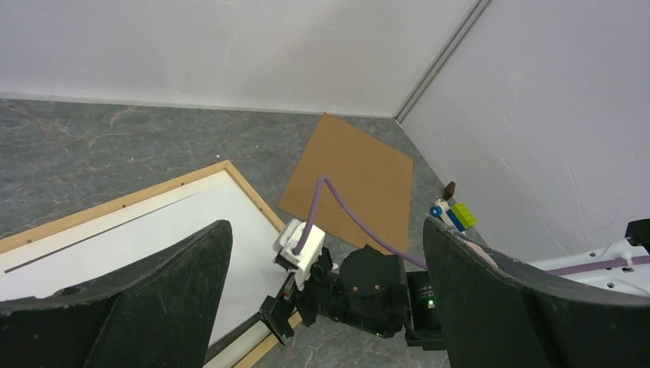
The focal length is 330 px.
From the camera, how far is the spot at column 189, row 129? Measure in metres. Roughly 0.71 metres.
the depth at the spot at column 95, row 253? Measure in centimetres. It's 48 centimetres away.
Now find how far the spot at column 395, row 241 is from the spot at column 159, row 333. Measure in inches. It's about 28 inches.
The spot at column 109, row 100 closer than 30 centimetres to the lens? No
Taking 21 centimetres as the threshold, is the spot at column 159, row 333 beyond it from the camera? No
